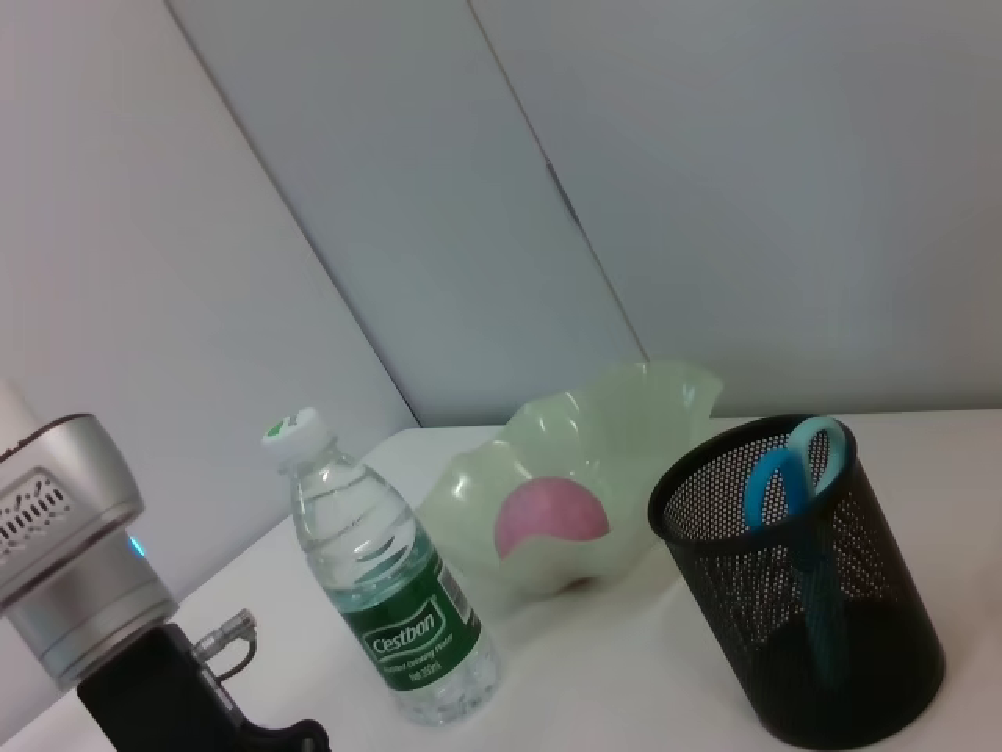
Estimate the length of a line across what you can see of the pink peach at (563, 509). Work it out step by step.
Actual size ≈ 6.2 cm
Edge pixels: (496, 524), (600, 501)
Size in the image = √((600 − 496)² + (524 − 501)²) = 107 px
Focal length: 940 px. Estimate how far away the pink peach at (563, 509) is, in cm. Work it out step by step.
Distance = focal length × actual size ÷ size in the image = 940 × 6.2 ÷ 107 = 54.5 cm
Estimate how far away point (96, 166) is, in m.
0.840
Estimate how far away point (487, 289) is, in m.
0.788
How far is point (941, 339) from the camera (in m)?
0.518
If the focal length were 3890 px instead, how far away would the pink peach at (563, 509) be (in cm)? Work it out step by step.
Distance = focal length × actual size ÷ size in the image = 3890 × 6.2 ÷ 107 = 225.4 cm
